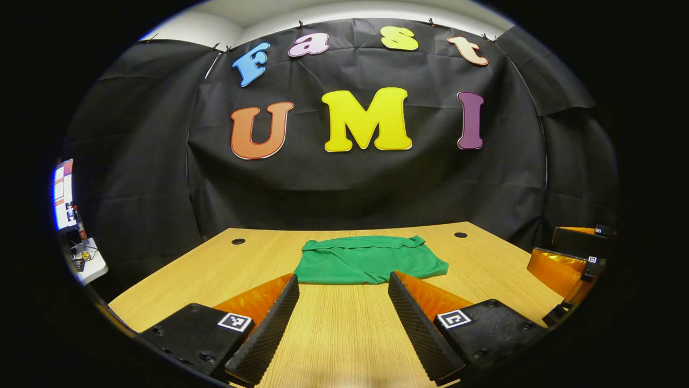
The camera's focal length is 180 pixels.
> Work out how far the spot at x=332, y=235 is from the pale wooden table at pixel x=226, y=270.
0.397 metres
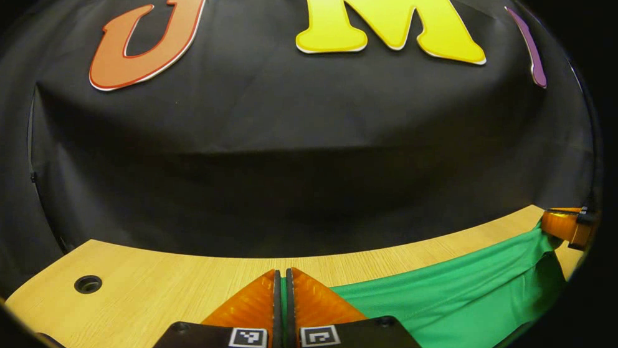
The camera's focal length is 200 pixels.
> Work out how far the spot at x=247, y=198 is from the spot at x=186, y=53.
0.269 metres
